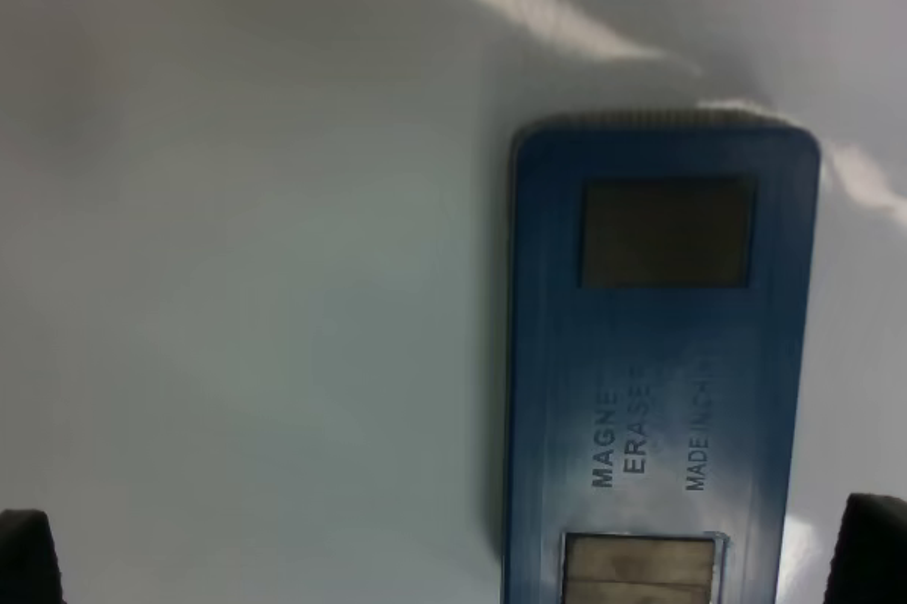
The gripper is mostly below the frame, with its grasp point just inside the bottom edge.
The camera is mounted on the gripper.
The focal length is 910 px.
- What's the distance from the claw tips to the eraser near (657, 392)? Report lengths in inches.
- about 3.0 in
